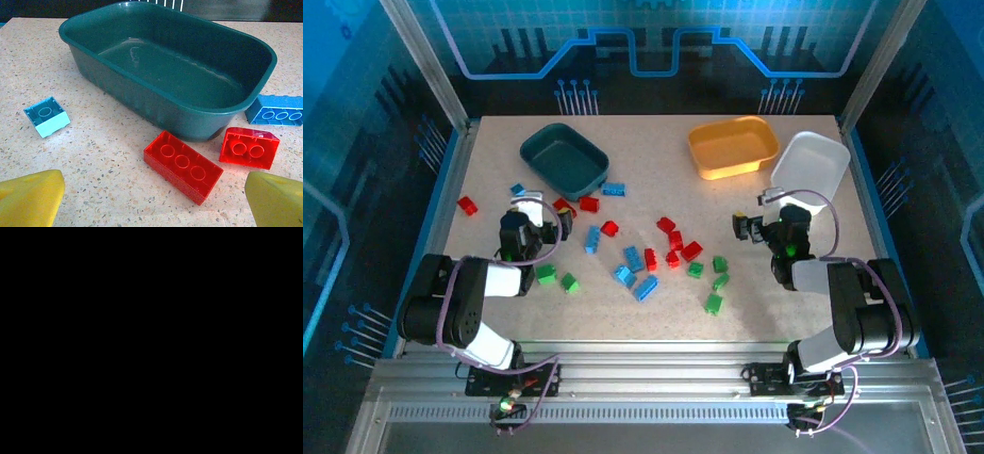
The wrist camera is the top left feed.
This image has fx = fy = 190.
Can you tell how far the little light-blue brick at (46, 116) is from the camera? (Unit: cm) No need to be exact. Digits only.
19
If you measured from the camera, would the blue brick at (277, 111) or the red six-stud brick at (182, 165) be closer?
red six-stud brick
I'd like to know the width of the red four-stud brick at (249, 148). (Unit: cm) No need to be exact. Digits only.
5
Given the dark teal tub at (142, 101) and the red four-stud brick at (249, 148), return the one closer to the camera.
red four-stud brick
